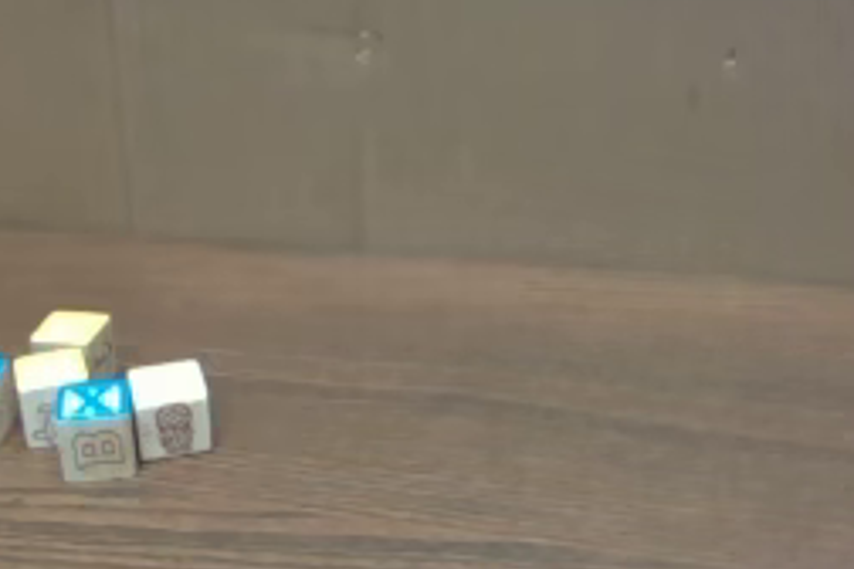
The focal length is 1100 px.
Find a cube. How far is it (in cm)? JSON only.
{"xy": [93, 425], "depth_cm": 43.9}
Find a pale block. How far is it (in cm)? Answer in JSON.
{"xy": [72, 326], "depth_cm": 51.3}
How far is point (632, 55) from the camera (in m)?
0.56
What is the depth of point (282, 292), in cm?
60.6
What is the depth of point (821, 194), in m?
0.56
